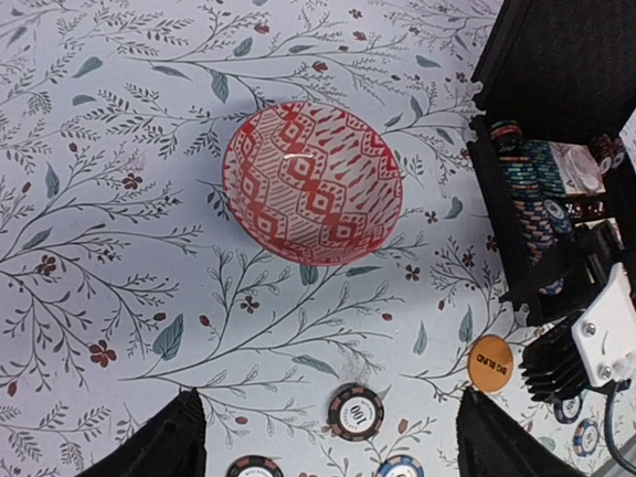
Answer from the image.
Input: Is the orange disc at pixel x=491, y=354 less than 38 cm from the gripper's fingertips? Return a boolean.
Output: True
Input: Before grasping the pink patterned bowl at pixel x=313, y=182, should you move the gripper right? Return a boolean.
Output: False
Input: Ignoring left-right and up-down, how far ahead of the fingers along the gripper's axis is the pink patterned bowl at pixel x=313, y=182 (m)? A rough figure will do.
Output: 0.21 m in the pointing direction.
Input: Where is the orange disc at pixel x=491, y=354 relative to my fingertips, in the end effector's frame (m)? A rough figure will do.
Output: It's 0.13 m to the right, 0.14 m down and 0.15 m forward in the gripper's frame.
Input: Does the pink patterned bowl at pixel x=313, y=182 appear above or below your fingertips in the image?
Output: In the image, the pink patterned bowl at pixel x=313, y=182 is above the fingertips.
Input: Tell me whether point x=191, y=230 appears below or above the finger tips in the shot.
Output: In the shot, point x=191, y=230 is above the finger tips.
